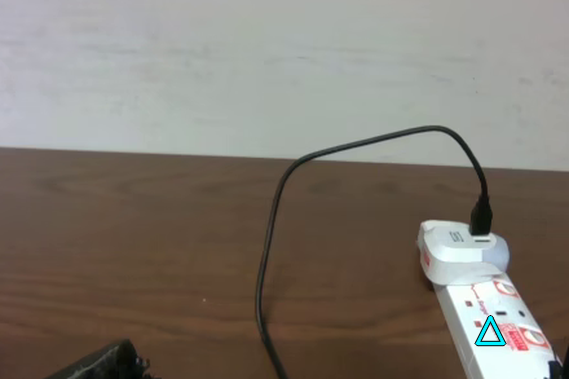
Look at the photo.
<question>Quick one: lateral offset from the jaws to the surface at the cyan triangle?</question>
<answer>Right 10.5 centimetres</answer>
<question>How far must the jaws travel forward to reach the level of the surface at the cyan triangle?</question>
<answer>17.0 centimetres</answer>
